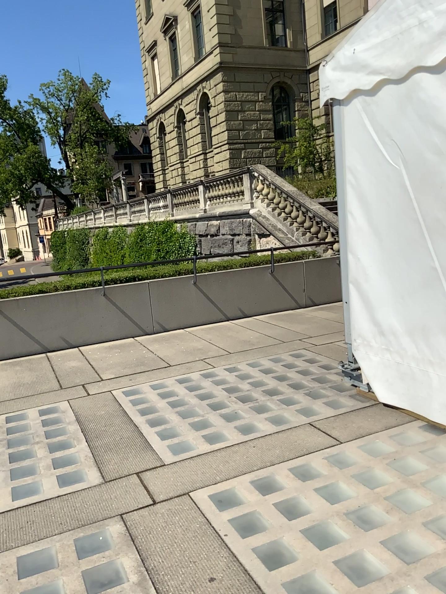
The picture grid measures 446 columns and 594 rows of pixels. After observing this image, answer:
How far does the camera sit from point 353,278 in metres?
3.99

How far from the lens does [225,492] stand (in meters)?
2.84

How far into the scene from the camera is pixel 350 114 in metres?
3.75

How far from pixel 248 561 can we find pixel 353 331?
2.24 meters

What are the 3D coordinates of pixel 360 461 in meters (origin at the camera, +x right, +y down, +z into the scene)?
(0.86, 1.06, 3.06)

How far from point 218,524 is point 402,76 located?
300 cm

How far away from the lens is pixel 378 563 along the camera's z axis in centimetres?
217

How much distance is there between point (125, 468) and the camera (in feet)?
10.6

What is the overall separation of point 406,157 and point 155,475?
266 cm

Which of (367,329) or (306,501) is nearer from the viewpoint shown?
(306,501)

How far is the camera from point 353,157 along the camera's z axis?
3842 mm

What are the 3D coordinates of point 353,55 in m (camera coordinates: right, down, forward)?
(0.97, -1.73, 3.63)

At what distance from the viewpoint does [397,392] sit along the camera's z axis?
374 centimetres

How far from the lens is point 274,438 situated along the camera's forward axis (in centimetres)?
349

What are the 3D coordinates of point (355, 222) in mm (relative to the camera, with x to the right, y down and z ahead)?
(1066, -541, 3934)

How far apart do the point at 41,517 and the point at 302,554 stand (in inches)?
56.4

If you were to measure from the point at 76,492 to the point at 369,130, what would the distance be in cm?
316

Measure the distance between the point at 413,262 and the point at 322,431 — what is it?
1359 millimetres

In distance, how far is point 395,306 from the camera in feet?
12.0
